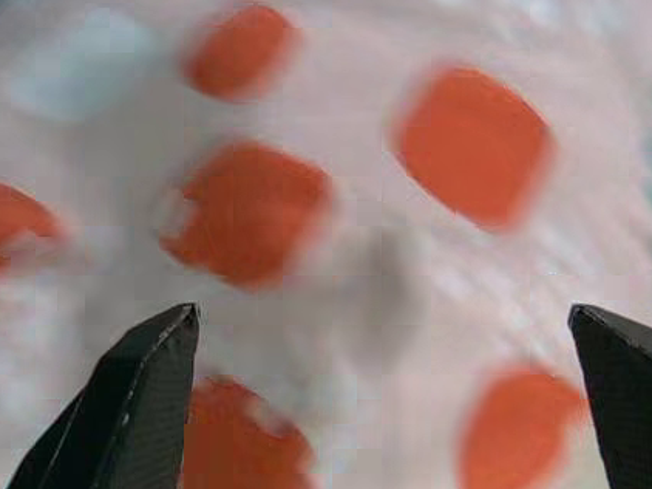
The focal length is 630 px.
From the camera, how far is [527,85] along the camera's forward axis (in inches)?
8.38

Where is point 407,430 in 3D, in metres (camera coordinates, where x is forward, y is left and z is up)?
(0.178, -0.023, -0.053)

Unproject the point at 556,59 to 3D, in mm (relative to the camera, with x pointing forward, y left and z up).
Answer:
(219, -81, 65)

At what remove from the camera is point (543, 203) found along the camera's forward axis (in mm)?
205

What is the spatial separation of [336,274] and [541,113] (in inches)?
3.65

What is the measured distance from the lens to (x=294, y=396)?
17.5cm

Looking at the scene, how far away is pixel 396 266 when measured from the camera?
0.603 feet

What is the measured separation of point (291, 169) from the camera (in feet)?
0.609

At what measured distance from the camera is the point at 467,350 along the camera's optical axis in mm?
184

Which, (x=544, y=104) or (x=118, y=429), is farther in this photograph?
(x=544, y=104)

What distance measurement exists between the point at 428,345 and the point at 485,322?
20 millimetres

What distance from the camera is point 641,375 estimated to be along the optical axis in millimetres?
88

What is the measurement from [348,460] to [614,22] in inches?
7.26

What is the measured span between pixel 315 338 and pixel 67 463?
11.1cm

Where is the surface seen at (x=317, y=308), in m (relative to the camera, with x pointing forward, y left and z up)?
(0.181, 0.002, -0.019)

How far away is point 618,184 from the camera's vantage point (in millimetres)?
224

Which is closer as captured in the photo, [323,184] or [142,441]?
[142,441]

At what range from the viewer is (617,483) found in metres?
0.094

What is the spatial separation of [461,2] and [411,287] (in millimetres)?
101

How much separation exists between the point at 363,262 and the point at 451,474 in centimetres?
6.7
